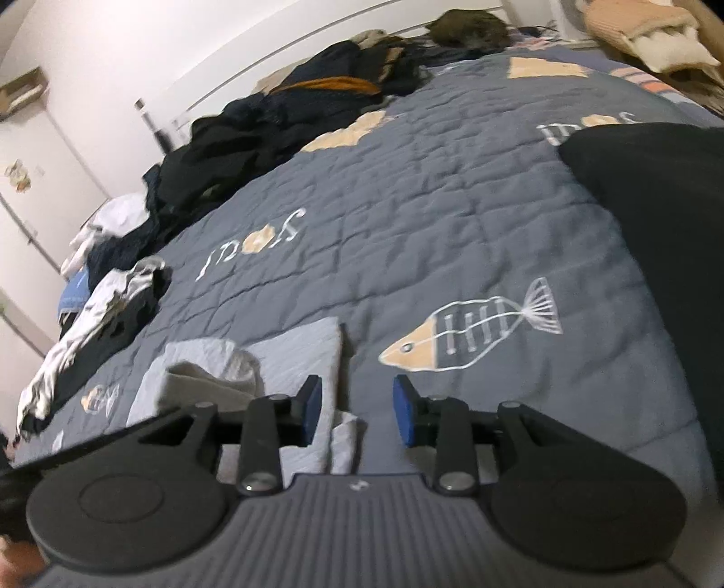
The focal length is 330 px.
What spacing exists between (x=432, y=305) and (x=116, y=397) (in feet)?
1.528

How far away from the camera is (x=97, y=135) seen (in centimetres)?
162.0

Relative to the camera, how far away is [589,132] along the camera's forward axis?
229mm

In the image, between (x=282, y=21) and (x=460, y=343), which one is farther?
(x=282, y=21)

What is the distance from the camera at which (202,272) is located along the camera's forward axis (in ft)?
1.685

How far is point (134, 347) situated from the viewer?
0.456 meters

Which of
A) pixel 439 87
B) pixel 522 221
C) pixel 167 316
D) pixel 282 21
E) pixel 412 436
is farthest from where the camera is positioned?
pixel 282 21

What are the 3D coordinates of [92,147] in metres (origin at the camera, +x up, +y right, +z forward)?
(1.157, -1.948, 1.687)

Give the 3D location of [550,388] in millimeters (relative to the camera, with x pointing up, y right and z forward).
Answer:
(-50, 114, 174)

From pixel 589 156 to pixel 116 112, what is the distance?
249.0 centimetres

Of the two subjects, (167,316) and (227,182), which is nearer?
(167,316)

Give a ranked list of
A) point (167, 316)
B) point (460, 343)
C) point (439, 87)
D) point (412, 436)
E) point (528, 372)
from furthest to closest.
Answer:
point (439, 87) > point (167, 316) > point (460, 343) > point (528, 372) > point (412, 436)

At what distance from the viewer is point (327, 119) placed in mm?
755

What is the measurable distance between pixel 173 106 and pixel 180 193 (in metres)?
1.360

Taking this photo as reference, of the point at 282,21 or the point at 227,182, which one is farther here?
the point at 282,21

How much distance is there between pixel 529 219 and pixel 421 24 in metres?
1.453

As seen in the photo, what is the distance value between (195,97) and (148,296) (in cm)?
157.5

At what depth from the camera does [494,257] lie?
0.871 feet

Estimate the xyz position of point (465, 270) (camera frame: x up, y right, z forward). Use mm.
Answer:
(29, 89, 273)

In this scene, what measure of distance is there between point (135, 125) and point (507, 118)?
222.3 centimetres

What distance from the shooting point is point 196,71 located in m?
1.334

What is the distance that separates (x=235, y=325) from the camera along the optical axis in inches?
14.81

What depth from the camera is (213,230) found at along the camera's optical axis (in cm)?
62.3
